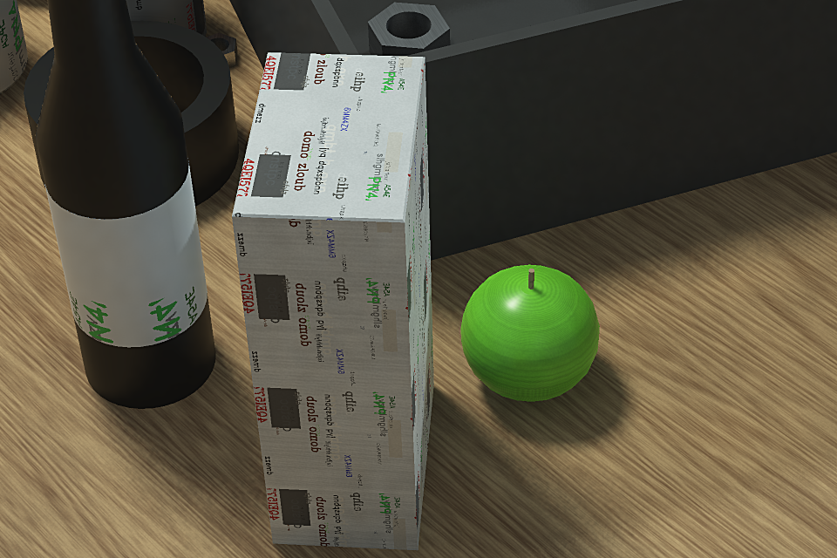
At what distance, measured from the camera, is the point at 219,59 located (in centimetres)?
95.7

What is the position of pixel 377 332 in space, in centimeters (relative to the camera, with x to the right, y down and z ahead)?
(-1.5, 2.0, 70.3)

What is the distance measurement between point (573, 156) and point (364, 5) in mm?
211

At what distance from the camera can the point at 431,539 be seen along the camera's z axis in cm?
79.7

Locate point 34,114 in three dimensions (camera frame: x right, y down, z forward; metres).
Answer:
(-0.187, -0.080, 0.929)

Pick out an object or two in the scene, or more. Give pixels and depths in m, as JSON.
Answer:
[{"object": "nut", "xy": [407, 30], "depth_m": 1.032}]

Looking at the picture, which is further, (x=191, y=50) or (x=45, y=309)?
(x=191, y=50)

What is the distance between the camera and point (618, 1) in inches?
41.71

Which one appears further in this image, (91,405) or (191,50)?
(191,50)

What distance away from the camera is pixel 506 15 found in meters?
1.05

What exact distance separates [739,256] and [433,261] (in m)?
0.15

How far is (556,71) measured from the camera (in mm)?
864

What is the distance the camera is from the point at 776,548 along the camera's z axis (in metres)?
0.79

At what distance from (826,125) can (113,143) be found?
382mm

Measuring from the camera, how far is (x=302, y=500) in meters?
0.78

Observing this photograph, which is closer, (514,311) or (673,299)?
(514,311)

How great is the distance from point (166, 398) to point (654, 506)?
0.22m

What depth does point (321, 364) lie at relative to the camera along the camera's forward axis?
717 mm
